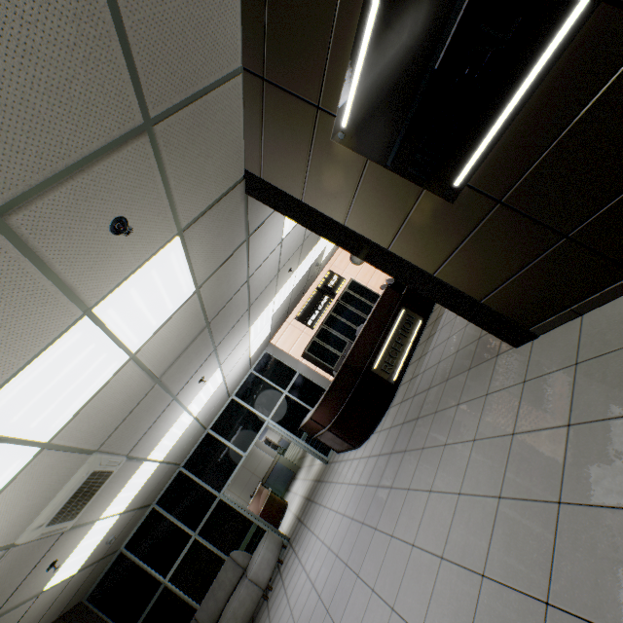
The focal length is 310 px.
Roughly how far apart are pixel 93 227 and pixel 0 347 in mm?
905

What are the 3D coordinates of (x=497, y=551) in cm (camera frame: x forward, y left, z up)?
(200, -120, -154)

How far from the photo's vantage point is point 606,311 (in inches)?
90.0

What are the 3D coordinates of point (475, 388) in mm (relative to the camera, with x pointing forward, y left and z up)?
(3424, -1803, -851)

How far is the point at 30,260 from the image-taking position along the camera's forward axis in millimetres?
1778

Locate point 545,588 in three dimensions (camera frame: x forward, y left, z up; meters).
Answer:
(1.62, -1.22, -1.44)

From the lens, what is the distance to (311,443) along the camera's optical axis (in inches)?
346

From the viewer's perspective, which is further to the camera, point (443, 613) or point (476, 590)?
point (443, 613)

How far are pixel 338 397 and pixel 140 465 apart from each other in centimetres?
366

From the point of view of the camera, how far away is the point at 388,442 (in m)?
5.01

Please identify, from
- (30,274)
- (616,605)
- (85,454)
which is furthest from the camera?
(85,454)

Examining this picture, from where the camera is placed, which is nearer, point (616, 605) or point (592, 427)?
point (616, 605)

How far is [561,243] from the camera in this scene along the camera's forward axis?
220cm

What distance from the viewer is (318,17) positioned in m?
1.94

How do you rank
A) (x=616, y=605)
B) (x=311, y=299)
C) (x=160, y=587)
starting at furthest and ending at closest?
1. (x=311, y=299)
2. (x=160, y=587)
3. (x=616, y=605)

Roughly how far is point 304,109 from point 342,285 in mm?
8998

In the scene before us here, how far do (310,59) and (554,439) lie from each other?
3.07 m

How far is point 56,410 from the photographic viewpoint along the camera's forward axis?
2.64m

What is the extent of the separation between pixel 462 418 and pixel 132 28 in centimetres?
401

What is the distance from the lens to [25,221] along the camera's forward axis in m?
1.63

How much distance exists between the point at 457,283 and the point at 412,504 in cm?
235

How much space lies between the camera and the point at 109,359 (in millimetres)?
2918

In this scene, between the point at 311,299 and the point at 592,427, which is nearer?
the point at 592,427
